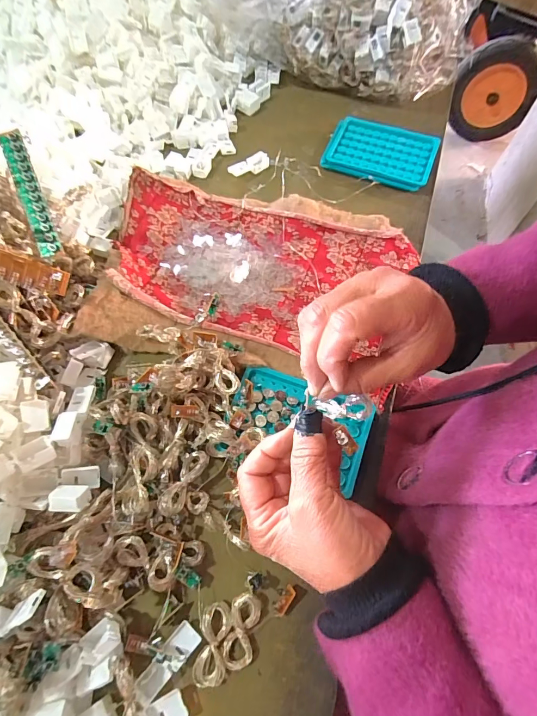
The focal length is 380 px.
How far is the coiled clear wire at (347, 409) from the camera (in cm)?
28.9
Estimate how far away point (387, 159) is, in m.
0.49
